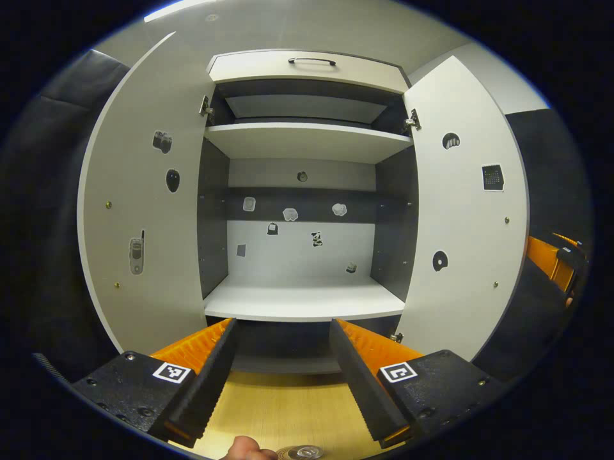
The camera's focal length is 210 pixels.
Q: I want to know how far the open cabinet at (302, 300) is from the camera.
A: Roughly 44.1 cm
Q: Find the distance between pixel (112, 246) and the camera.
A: Roughly 13.2 cm
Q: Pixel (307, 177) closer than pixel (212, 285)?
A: Nope
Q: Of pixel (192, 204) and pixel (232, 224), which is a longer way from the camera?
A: Pixel (232, 224)
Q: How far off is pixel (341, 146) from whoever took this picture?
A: Roughly 49.0 cm
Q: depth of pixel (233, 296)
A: Roughly 43.6 cm
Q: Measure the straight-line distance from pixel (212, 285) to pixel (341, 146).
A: Roughly 52.4 cm
